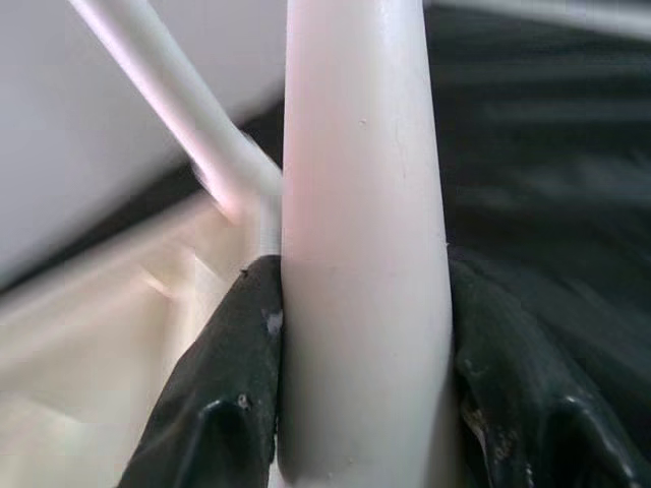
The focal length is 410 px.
From the camera, how far is the spot at (360, 466) in cm? Reply in plain English. I'd estimate 6.6 cm.
Range to the spot at (430, 141) in cm? Reply in plain English. It's about 8.4 cm away.
Is the spot at (407, 431) less than 2.8 cm out from the lens? (Y/N) N
Could you estimate how far the spot at (385, 153) is from the camera in cm? Reply in plain English. Approximately 7.7 cm.
What's the depth of the spot at (398, 74) in this frame in cm? Reply in plain English. The depth is 8.2 cm.
